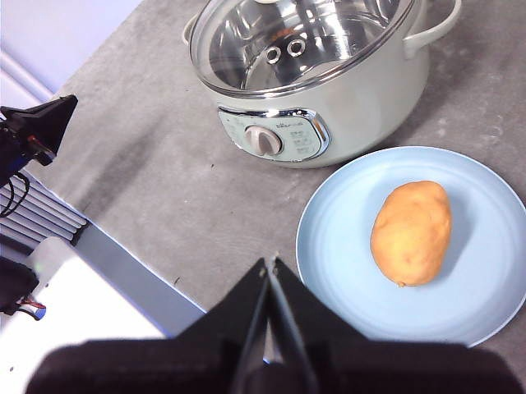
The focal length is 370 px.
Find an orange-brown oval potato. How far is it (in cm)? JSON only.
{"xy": [412, 230], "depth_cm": 29.7}
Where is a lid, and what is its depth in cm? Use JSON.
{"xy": [255, 48], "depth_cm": 46.4}
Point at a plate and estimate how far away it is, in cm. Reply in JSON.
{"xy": [477, 291], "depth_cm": 31.0}
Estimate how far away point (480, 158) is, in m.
0.37
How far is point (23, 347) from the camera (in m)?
0.46
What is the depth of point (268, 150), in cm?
37.6
